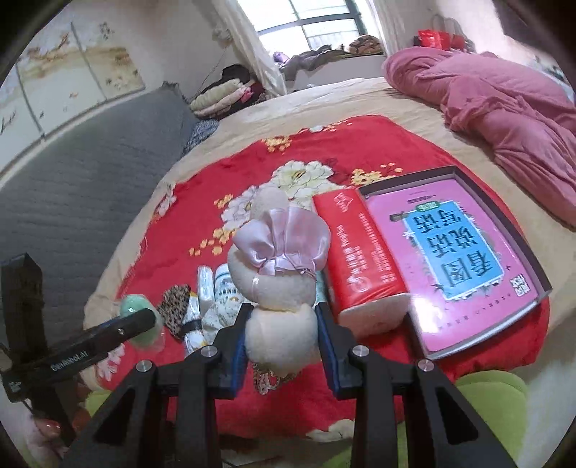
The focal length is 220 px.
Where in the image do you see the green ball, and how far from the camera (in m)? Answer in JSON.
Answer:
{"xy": [131, 306], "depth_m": 0.158}

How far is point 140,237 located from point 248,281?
0.72 metres

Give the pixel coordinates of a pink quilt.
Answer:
[504,119]

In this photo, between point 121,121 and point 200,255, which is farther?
point 121,121

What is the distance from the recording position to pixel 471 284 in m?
0.21

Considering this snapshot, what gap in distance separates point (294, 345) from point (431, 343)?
19.4 cm

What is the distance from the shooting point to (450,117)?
1.469 ft

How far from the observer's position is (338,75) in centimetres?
209.0

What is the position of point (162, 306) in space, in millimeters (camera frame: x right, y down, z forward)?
(-227, 101, 355)

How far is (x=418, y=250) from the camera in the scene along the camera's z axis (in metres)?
0.28

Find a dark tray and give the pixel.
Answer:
[509, 233]

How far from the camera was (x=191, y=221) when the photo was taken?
555 mm

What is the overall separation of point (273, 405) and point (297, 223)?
8.29 inches

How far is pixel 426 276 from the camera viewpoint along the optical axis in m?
0.25

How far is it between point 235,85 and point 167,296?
75.10 inches

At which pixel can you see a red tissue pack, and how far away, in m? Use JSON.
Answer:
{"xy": [356, 259], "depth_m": 0.212}

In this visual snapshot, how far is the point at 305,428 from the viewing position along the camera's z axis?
0.19 metres

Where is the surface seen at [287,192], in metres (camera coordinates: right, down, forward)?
(0.004, -0.134, 0.484)

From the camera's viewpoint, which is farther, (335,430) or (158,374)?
(335,430)

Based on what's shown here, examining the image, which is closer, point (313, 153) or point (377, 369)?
point (377, 369)

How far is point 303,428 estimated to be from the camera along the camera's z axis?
0.19 m
